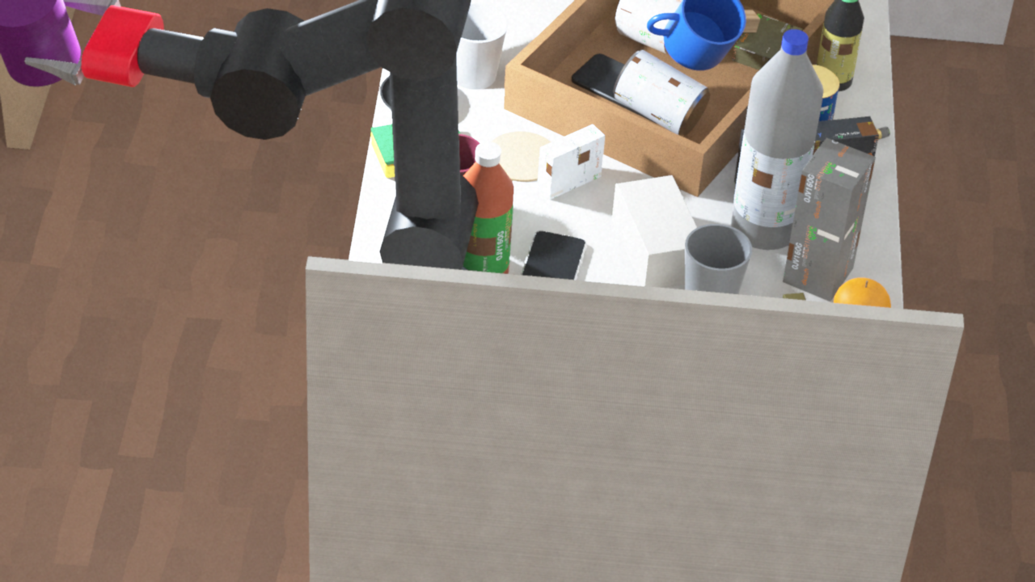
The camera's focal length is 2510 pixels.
Please determine how far apart the coaster at x=521, y=154 and the mug at x=700, y=31 are. Report lengths in meters. Digits only.
Answer:
0.31
What's the z-distance of the bottle at x=490, y=212 from the camera (meters)? Digits only.
Answer:
3.02
closer to camera: the box at x=571, y=162 or point x=898, y=125?
Answer:
box at x=571, y=162
How much distance separates the camera from point x=765, y=145 (meters)? Digits only.
Answer:
3.07
Please tell me whether point x=14, y=520 or the mug at x=700, y=31 is farther from the camera.
Answer:
point x=14, y=520
How far apart, point to point, are the box at x=571, y=162 and the bottle at x=490, y=212 (meters)? Digits only.
Answer:
0.22
What's the spatial distance between point x=431, y=255 and point x=14, y=520 (meters)? Digits only.
Answer:
1.29
how far away is the coaster at x=521, y=154 from the camera in this shot
Report lengths in meters. Digits only.
Answer:
3.29
